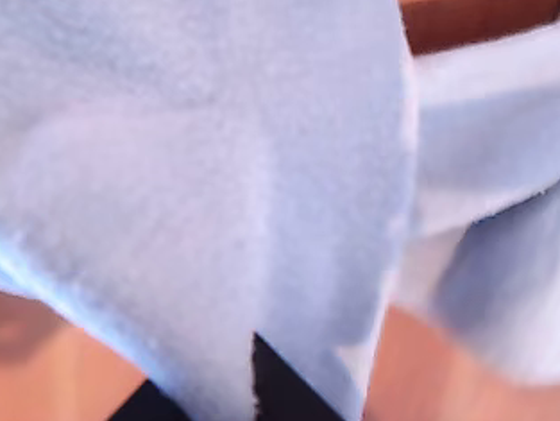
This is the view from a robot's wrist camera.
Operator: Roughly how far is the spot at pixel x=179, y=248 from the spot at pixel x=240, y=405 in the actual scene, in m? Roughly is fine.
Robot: approx. 0.02 meters
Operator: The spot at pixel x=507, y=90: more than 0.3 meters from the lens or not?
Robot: no
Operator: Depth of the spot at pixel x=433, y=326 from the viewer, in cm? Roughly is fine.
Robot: approx. 18 centimeters
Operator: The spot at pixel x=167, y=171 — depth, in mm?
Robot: approx. 113 millimeters
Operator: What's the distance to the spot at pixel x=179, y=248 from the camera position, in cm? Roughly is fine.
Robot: approx. 11 centimeters
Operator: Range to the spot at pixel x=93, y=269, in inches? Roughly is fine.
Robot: approx. 4 inches
